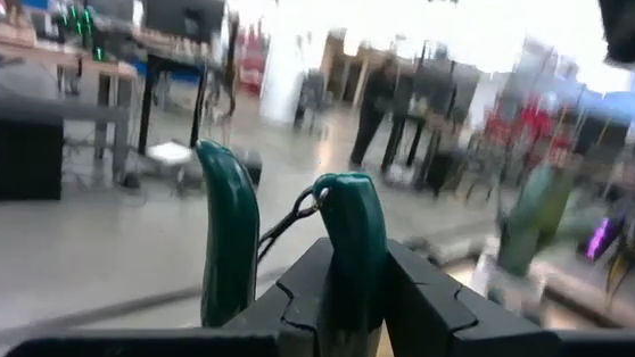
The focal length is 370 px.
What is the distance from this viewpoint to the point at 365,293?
0.281 feet

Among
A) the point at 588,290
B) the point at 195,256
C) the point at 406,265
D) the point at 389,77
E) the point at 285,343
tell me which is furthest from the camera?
the point at 389,77

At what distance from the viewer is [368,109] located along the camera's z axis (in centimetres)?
366.1

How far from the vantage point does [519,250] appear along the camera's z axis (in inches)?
19.37

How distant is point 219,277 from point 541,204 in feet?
1.562

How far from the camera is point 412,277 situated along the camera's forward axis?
0.253ft

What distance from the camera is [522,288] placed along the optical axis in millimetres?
502

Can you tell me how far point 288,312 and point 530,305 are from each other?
1.812 ft

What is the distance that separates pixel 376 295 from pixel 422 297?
2.1cm

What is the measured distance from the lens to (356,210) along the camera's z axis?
8.8 cm

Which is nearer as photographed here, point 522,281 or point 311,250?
point 311,250

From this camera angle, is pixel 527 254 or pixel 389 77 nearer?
pixel 527 254

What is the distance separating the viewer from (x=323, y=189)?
3.59 inches

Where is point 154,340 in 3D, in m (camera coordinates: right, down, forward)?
(-0.016, 0.015, 0.035)

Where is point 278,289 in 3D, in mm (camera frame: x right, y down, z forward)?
(-8, 22, 72)

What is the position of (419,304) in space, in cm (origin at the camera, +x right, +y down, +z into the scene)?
(2.0, 2.4, 7.0)

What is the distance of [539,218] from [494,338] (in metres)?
0.496

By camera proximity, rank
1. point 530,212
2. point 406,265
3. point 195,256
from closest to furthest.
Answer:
point 406,265 < point 530,212 < point 195,256

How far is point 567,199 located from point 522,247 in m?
0.084

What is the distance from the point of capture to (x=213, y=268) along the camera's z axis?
0.101 meters

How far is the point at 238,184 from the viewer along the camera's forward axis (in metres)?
0.102

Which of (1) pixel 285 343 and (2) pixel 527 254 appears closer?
(1) pixel 285 343

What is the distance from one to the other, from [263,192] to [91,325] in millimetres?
1395
